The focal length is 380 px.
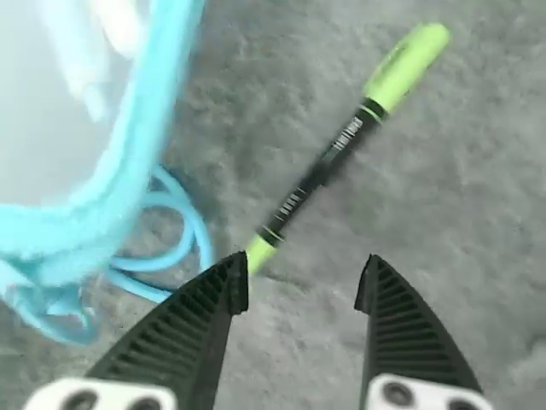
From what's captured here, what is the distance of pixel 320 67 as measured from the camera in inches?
6.75

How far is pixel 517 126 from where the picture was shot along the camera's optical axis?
0.561 feet

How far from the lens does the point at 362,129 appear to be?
0.542 feet

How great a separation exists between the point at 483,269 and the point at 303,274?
8.1cm

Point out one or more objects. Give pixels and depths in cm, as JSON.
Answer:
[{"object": "pen", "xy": [341, 145], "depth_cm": 16.9}]

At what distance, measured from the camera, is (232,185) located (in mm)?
176

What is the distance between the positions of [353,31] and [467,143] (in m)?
0.071

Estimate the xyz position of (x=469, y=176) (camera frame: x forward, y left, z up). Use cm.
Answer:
(17.3, -8.4, 1.3)

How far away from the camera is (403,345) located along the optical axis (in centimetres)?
9.0

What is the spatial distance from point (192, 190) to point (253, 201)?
0.094ft

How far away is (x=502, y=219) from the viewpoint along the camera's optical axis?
0.173 metres

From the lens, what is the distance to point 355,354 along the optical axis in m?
0.179

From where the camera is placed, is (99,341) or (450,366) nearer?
(450,366)

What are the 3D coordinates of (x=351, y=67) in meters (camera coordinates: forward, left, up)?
(0.171, -0.031, 0.061)

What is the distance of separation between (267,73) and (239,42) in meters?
0.019

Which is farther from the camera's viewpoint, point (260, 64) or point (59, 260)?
point (260, 64)

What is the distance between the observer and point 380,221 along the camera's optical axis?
175 millimetres
